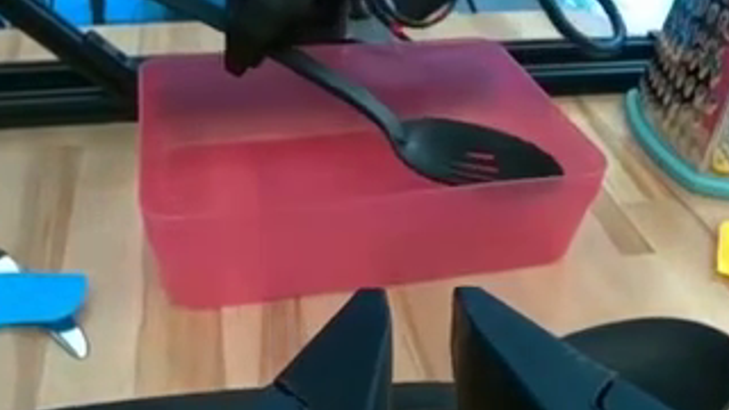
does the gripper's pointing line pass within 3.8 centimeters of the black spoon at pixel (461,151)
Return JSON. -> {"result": false}
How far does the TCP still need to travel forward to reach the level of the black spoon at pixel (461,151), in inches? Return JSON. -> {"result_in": 12.4}
